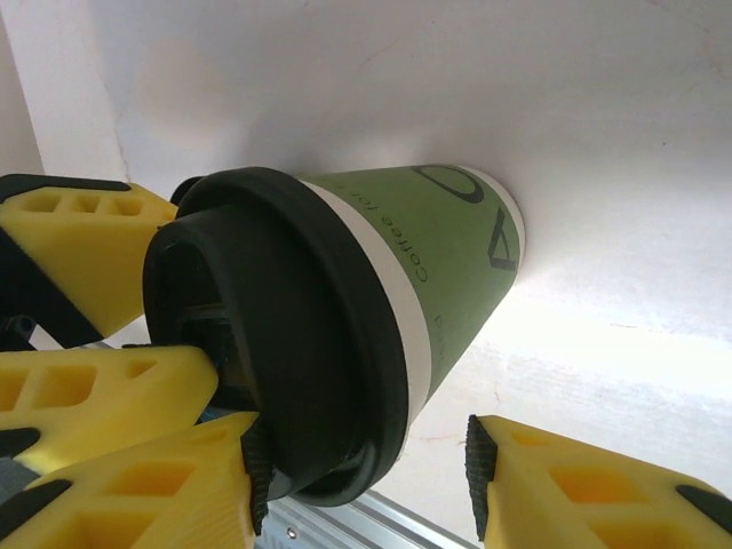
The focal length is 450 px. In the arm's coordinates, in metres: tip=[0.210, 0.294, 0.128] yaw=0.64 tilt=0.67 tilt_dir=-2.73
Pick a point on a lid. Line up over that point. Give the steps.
Lid: at (286, 343)
Going straight down, the gripper lands at: (370, 435)
Gap right in the picture ≈ -0.012 m
Gap up in the picture ≈ 0.023 m
Picture right, in the arm's axes = (cos(yaw), sin(yaw)) = (cos(0.64), sin(0.64)) = (0.802, 0.597)
Picture up, in the arm's axes = (-sin(yaw), cos(yaw)) = (-0.597, 0.802)
Move = gap right × picture right + gap up × picture up = -0.012 × (0.802, 0.597) + 0.023 × (-0.597, 0.802) = (-0.023, 0.011) m
Target = tip + move = (0.210, 0.294) + (-0.023, 0.011) = (0.187, 0.305) m
Distance to move = √((-0.023)² + 0.011²) = 0.025 m
Lined up to begin with (within 0.02 m)? 0.025 ≥ 0.02, so no
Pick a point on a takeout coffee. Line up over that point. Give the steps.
Takeout coffee: at (458, 252)
Going straight down, the gripper lands at: (370, 435)
Gap right in the picture ≈ -0.006 m, ignoring height (the point only appears right of the landing spot because of the viewpoint)
Gap up in the picture ≈ 0.028 m
Picture right, in the arm's axes = (cos(yaw), sin(yaw)) = (cos(0.64), sin(0.64)) = (0.802, 0.597)
Picture up, in the arm's axes = (-sin(yaw), cos(yaw)) = (-0.597, 0.802)
Move = gap right × picture right + gap up × picture up = -0.006 × (0.802, 0.597) + 0.028 × (-0.597, 0.802) = (-0.022, 0.019) m
Target = tip + move = (0.210, 0.294) + (-0.022, 0.019) = (0.188, 0.313) m
Distance to move = √((-0.022)² + 0.019²) = 0.029 m
Lined up to begin with (within 0.02 m)? 0.029 ≥ 0.02, so no
